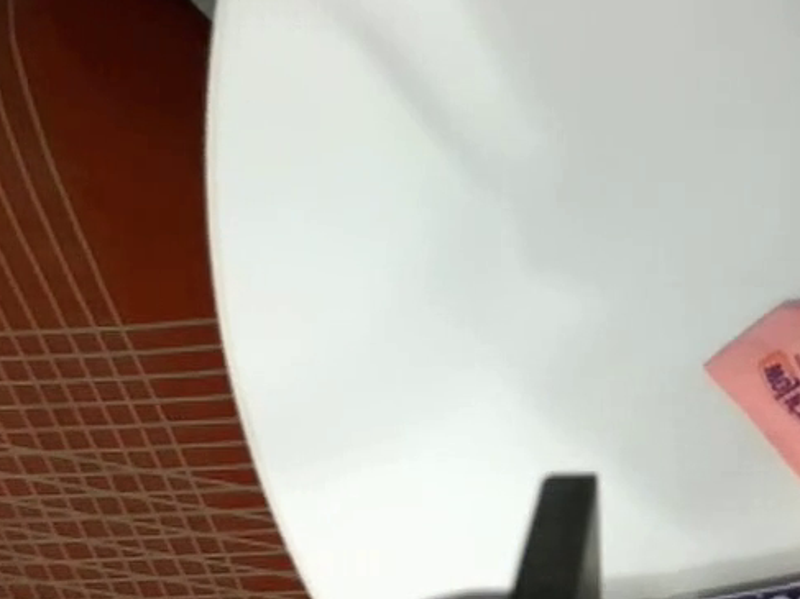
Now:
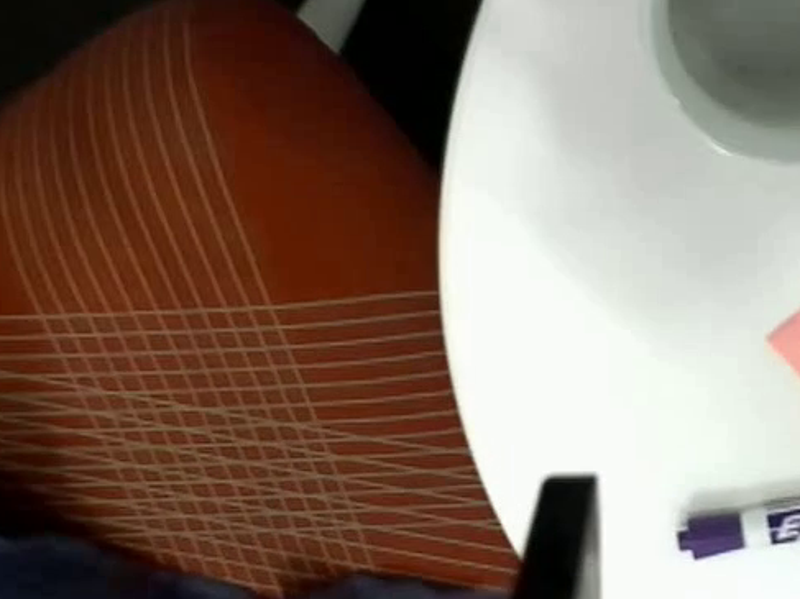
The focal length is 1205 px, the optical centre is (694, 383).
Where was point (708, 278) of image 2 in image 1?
[607, 289]
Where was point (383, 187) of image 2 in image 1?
hidden
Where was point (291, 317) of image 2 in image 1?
[147, 340]
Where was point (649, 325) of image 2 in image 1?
[524, 358]
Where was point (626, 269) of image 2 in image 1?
[485, 277]
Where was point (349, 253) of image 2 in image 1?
hidden
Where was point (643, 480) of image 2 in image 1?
hidden
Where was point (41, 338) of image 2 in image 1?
out of view
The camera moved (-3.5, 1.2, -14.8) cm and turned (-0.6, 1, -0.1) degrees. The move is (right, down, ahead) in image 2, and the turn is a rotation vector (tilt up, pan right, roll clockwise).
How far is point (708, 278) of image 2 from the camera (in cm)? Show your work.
Same point in image 1: (607, 289)
Lens distortion: small
With the camera's turn undone = (607, 289) rotated by (0.6, -1, 0.1) degrees = (586, 276)
Parallax in x = 586 - 708 = -122 px
Pixels from centre = 586 - 694 = -108 px
Depth = (focal length * move right - pixels from centre * move ahead) / parallax = (1205 * (-3.5) - (-108) * (-14.8)) / (-122) = (-4217.5 - 1598.4) / (-122) = -5815.9 / (-122) = 47.7 cm
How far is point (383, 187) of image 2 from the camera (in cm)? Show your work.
Same point in image 1: hidden, so can't triangulate
Depth by eye ≈ 76.7 cm
